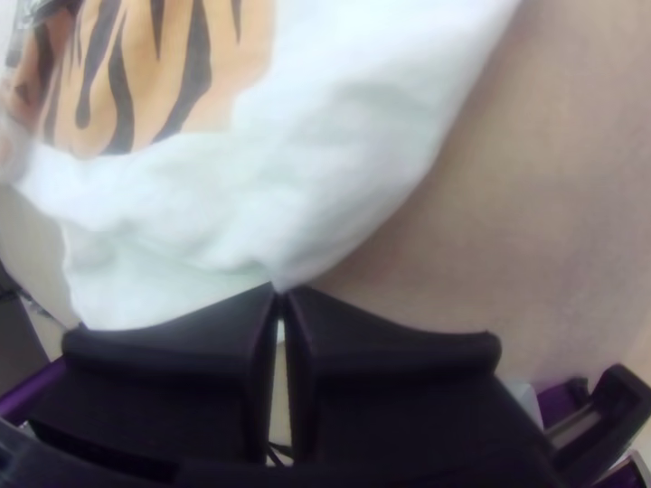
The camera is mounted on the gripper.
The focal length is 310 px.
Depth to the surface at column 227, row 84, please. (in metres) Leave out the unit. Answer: 0.102
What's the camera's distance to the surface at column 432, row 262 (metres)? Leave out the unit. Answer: 0.117
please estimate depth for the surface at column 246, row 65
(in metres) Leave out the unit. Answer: 0.099
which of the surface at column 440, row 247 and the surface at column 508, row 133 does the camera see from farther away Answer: surface at column 440, row 247
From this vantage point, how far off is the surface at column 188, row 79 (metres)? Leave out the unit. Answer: 0.104
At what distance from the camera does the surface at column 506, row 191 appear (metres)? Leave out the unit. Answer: 0.099
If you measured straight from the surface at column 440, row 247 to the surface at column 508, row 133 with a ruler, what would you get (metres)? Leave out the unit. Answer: 0.050
